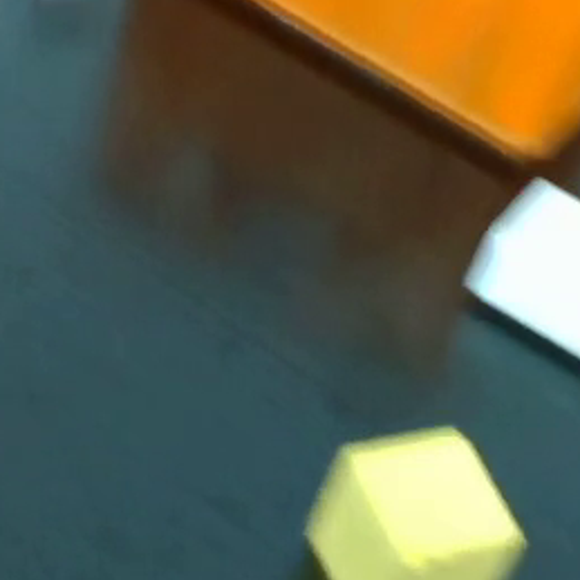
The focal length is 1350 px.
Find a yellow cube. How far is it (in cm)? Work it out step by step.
Pixel: (417, 540)
Edges: (328, 573), (496, 489)
Size in the image = √((496 − 328)² + (573 − 489)²) = 188 px
Real size ≈ 4.9 cm
Depth = focal length × real size / size in the image = 1350 × 4.9 / 188 = 35.2 cm
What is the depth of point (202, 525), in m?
0.352
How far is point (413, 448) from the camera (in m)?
0.344
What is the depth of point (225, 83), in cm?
49.8
